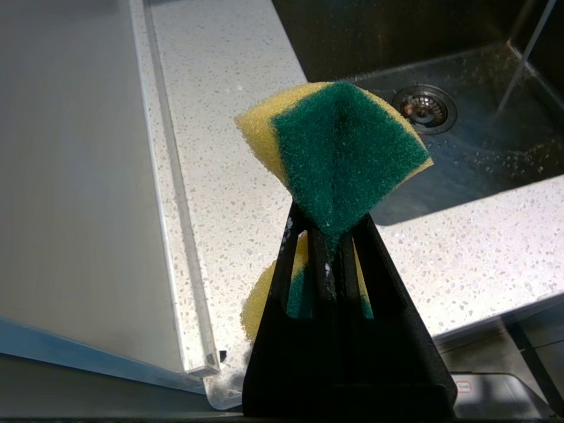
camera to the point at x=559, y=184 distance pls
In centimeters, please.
34.7 centimeters
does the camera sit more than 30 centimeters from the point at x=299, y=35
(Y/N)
Y
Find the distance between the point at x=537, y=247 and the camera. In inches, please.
12.5 inches
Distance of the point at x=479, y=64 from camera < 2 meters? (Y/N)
Y
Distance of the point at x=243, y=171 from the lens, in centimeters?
36.3 centimeters
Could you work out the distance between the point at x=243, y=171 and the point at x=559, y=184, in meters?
0.295 meters
